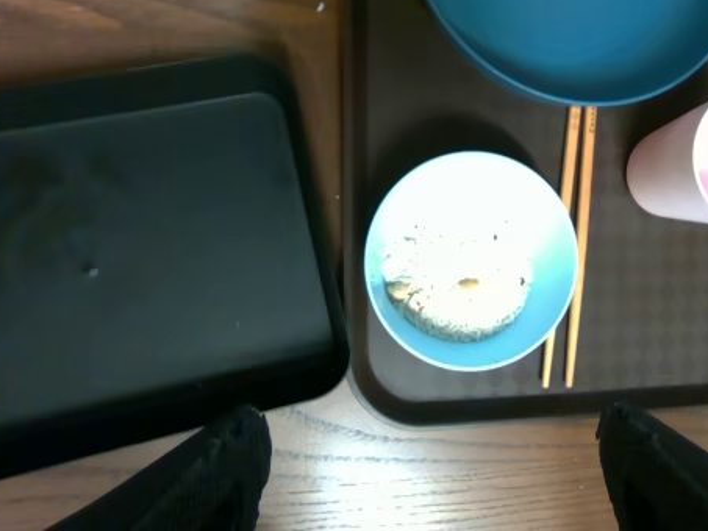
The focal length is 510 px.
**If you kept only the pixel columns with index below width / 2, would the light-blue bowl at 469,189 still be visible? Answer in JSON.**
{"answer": "no"}

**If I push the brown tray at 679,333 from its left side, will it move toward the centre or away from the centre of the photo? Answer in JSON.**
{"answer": "away from the centre"}

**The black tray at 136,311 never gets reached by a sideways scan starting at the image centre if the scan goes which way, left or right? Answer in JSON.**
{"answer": "right"}

